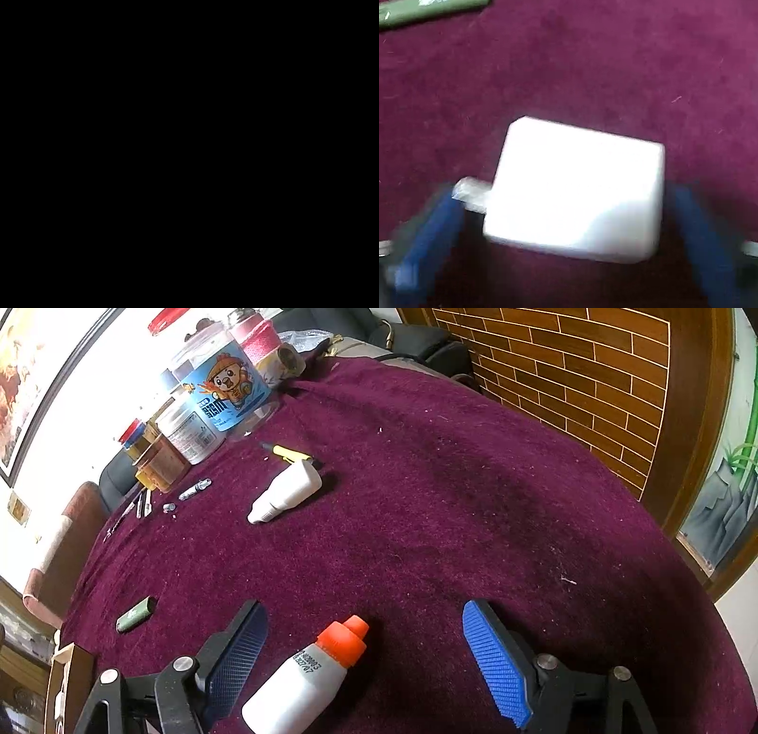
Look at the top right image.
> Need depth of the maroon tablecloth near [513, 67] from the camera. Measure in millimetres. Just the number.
158
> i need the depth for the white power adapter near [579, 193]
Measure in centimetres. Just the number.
10.8
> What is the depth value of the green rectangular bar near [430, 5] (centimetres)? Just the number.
16.0
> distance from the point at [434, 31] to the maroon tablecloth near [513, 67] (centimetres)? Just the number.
5.9
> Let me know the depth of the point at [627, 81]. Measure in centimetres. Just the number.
16.3
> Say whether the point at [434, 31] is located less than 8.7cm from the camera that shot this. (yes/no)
No.
